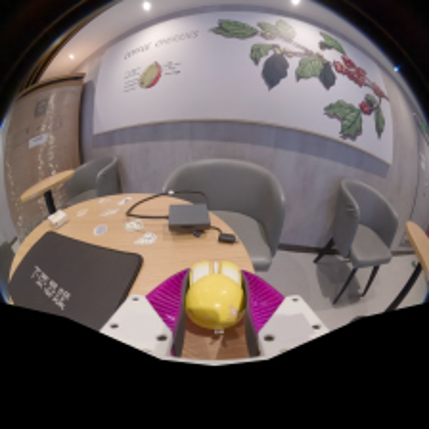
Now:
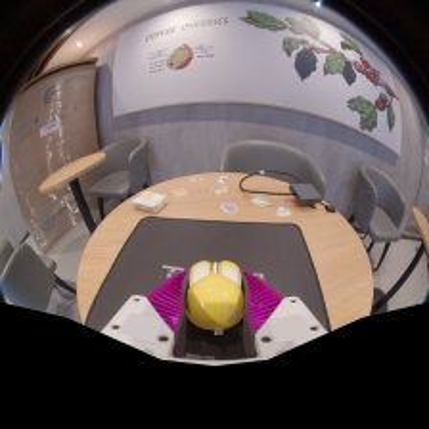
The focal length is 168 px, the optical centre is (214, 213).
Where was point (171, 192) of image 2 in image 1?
[77, 212]
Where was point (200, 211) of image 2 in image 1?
[79, 231]
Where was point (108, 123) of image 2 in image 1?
[89, 140]
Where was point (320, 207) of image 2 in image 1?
[212, 236]
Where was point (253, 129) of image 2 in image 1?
[217, 147]
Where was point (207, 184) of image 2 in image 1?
[107, 206]
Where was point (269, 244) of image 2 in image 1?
[94, 271]
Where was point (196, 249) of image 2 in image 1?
[53, 261]
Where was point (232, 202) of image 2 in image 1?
[108, 224]
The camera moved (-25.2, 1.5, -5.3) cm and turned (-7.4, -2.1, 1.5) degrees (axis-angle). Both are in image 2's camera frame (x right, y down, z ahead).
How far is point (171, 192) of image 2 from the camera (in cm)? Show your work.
Same point in image 1: (77, 212)
Lens distortion: too large to triangulate
Estimated depth ≈ 40.1 cm
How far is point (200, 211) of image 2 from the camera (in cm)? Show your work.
Same point in image 1: (79, 231)
Lens distortion: too large to triangulate
Estimated depth ≈ 33.6 cm
